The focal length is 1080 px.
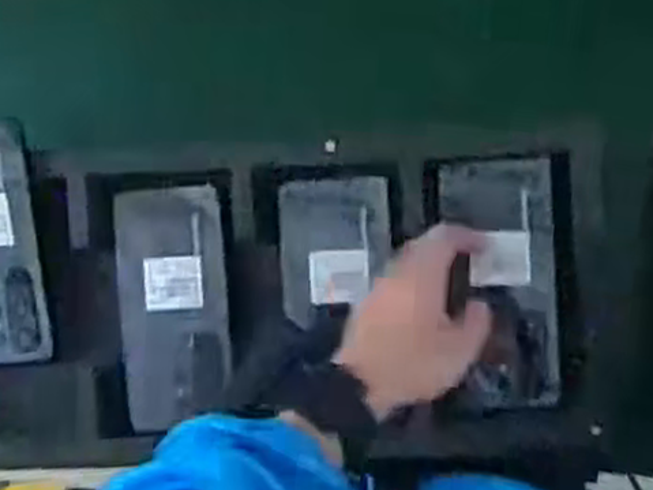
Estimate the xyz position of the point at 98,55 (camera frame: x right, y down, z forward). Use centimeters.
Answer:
(-15.3, -12.7, 73.4)

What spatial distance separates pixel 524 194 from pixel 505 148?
1.33 inches

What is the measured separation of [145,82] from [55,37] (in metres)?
0.065

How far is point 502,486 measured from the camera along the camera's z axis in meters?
0.703

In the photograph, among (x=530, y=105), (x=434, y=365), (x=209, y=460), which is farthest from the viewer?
(x=530, y=105)

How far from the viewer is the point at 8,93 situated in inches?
29.11

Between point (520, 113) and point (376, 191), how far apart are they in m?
0.109

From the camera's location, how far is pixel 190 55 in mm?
731

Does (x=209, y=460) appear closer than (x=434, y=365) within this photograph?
Yes

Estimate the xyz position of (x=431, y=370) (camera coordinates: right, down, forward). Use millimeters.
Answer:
(59, 70, 600)

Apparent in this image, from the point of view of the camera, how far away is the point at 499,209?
724 mm

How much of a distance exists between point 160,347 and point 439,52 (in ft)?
0.911

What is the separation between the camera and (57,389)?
2.493 feet

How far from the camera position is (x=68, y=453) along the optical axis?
75.7 centimetres

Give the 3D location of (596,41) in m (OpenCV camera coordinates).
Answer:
(0.178, -0.134, 0.709)

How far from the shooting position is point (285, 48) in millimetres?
726

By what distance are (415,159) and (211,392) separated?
0.213 metres

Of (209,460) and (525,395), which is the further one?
(525,395)

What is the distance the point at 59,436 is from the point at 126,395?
54mm

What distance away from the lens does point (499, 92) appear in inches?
28.23

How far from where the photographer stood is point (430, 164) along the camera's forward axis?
0.726 meters

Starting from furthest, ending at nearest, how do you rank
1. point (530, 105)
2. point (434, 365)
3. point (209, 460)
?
point (530, 105), point (434, 365), point (209, 460)

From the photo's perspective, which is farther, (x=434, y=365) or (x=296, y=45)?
(x=296, y=45)
